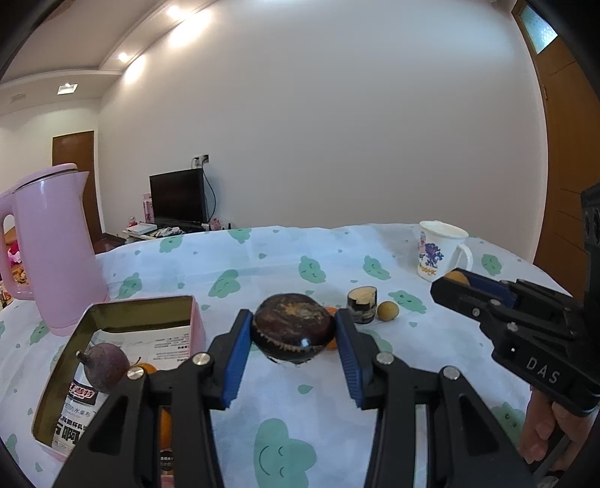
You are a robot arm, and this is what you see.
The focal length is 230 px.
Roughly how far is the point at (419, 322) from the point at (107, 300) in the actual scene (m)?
approx 0.470 m

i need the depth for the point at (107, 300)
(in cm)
The point at (107, 300) sits about 27.9 cm away.

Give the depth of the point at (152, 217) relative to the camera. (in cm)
I'd say 203.6 cm.

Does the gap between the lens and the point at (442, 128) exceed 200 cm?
no

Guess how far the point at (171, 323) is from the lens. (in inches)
Its depth is about 9.6 in.

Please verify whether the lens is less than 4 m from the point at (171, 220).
yes

